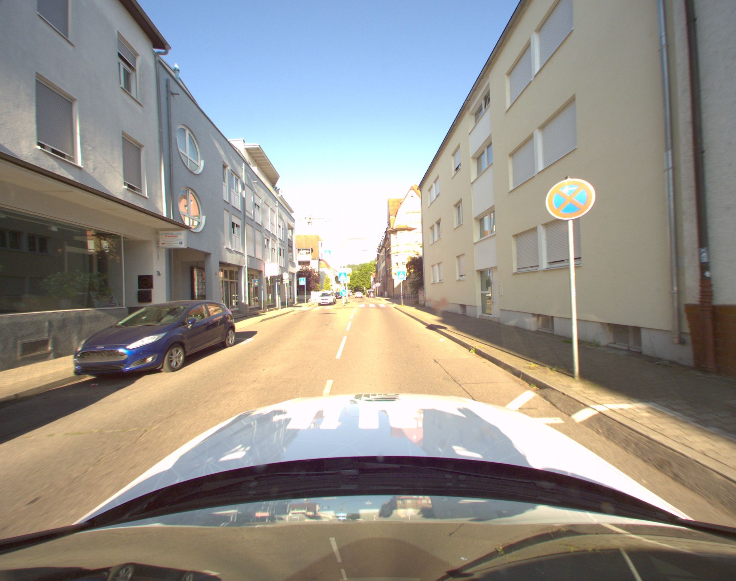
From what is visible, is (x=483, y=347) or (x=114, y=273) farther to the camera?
(x=114, y=273)

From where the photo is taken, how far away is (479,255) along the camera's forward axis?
12.1m

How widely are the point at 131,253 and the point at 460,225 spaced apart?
45.9 ft

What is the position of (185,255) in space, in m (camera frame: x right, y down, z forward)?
(-9.84, -1.74, 14.46)

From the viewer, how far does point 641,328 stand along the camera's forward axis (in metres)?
5.20

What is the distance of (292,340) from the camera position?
8543mm

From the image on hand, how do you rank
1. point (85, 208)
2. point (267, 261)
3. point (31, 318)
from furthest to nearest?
1. point (267, 261)
2. point (85, 208)
3. point (31, 318)

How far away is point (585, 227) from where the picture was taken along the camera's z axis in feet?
20.8

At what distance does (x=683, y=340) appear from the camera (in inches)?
175

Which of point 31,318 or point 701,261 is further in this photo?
point 31,318

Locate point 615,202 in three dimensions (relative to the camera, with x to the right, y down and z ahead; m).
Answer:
(4.92, -1.72, 5.60)

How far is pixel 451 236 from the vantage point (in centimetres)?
1554

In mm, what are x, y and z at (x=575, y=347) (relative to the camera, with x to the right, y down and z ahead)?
(4384, 1252, 5951)

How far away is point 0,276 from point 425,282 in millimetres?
20232

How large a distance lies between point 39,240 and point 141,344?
872cm

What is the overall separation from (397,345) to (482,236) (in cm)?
769

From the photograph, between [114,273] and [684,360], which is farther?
[114,273]

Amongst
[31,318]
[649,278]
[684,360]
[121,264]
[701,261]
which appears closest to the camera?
[701,261]

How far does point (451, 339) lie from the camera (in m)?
8.31

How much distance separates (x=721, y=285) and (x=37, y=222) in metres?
14.0

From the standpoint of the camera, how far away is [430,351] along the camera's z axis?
6.79 metres

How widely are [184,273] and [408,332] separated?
12729 mm

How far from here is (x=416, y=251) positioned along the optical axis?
139ft
